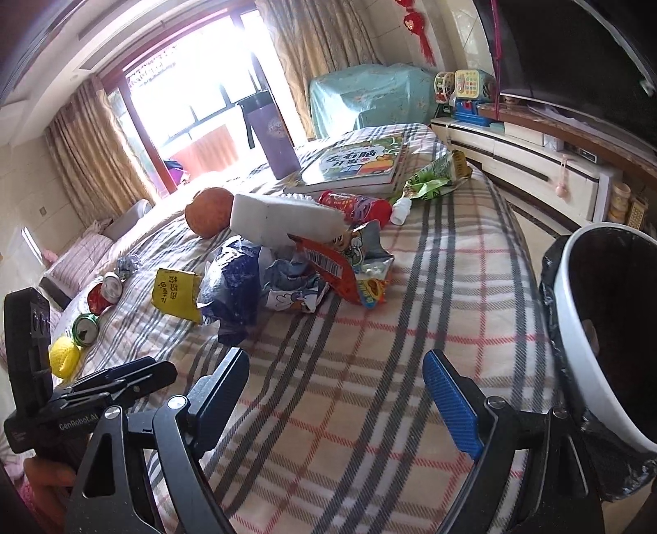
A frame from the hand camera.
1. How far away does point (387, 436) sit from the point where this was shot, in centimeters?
It's roughly 11.2 cm from the lens.
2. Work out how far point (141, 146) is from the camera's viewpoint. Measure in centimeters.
The camera is 178.0 cm from point (141, 146).
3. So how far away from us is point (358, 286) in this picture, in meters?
Approximately 0.150 m.
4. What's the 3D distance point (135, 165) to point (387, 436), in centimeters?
That's roughly 281.8 cm.
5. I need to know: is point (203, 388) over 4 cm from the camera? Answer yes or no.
Yes
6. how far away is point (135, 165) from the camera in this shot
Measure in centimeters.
Point (135, 165) sits about 171.2 cm away.
